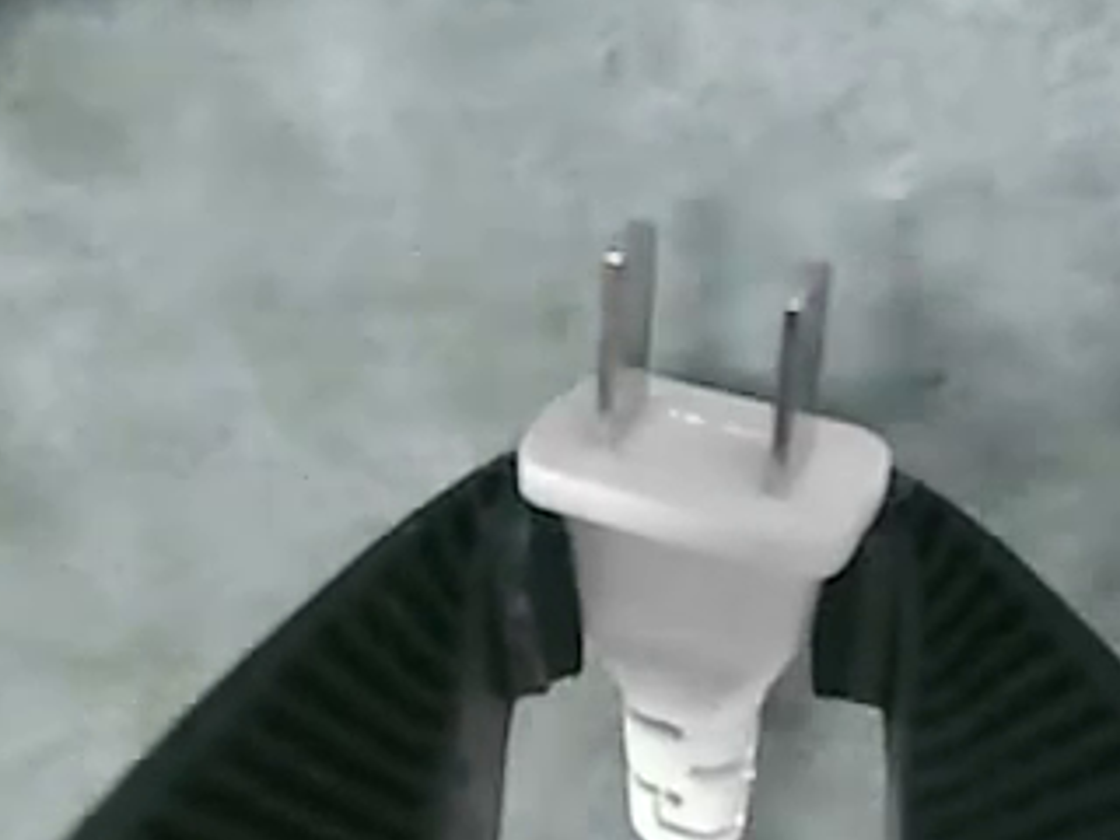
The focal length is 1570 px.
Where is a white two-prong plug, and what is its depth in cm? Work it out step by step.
Pixel: (712, 502)
Edges: (520, 466), (817, 591)
Size in the image = sqrt((817 - 520)^2 + (591 - 466)^2) = 322 px
True size: about 2.3 cm
Distance = focal length * true size / size in the image = 1570 * 2.3 / 322 = 11.2 cm
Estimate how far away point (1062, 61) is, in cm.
10.9
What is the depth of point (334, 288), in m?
0.121
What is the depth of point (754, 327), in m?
0.120
